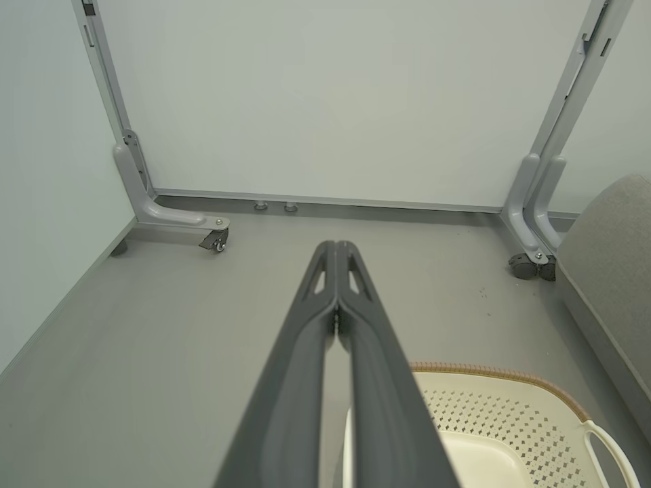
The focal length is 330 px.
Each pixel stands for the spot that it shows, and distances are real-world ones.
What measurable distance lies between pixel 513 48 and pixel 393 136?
30.6 centimetres

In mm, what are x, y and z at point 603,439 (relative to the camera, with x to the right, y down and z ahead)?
(330, 232, 364)

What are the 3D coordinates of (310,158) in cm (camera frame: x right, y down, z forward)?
(-3.9, -22.2, 87.2)

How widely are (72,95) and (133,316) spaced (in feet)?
1.45

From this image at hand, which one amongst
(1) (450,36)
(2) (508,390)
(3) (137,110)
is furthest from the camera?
(3) (137,110)

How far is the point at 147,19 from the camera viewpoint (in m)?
0.69

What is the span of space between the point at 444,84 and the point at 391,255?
0.42 m

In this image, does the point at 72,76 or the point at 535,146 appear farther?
the point at 535,146

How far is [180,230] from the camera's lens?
878 mm

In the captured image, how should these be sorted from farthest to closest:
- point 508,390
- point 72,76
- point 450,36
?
point 450,36 > point 72,76 > point 508,390

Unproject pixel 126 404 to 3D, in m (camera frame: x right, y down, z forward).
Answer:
(-0.346, 0.279, 0.556)

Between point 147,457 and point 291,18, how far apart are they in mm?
846

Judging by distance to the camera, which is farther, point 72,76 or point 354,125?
point 354,125

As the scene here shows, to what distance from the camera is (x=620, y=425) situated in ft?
1.81

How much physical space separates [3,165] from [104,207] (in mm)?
238

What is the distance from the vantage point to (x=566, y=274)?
2.219ft

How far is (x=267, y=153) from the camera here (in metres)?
0.87

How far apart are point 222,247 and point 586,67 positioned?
94.9 cm

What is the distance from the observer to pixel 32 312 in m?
0.53

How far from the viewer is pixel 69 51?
57.7 centimetres

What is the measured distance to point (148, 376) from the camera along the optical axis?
0.60 metres

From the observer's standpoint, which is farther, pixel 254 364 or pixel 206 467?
pixel 254 364

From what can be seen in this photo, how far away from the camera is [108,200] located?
0.72 m
